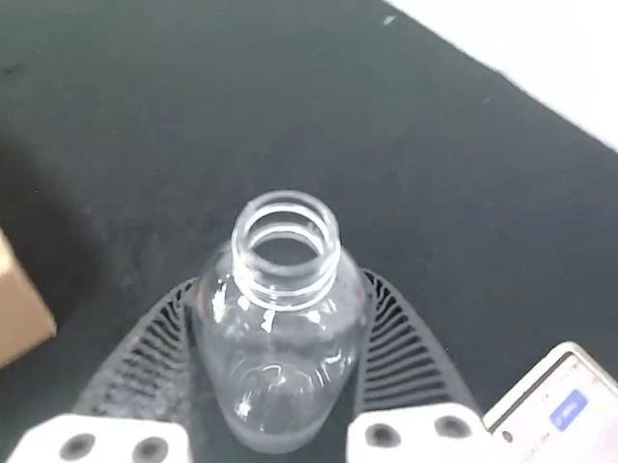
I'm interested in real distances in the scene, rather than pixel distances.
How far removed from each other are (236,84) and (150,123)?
70 mm

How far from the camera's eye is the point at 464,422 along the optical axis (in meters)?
0.08

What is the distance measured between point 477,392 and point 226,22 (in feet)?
1.04

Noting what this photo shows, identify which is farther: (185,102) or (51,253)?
(185,102)

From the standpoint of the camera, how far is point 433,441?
75mm

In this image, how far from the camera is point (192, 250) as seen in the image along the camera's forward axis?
22.6 cm

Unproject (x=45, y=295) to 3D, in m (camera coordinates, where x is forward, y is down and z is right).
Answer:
(0.208, 0.033, -0.121)

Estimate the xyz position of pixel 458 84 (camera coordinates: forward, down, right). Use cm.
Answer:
(34.3, -11.1, 12.1)

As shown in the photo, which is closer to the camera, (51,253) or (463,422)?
(463,422)

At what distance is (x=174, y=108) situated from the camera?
0.940ft

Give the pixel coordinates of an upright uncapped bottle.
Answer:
(281, 329)

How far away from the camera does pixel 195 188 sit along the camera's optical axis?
24.9 centimetres

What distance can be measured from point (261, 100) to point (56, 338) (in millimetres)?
193

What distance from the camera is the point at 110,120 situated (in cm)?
27.4

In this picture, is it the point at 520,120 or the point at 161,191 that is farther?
the point at 520,120

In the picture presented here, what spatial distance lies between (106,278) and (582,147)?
1.049ft

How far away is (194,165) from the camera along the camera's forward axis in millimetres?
259

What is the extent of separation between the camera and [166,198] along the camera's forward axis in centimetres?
24.2
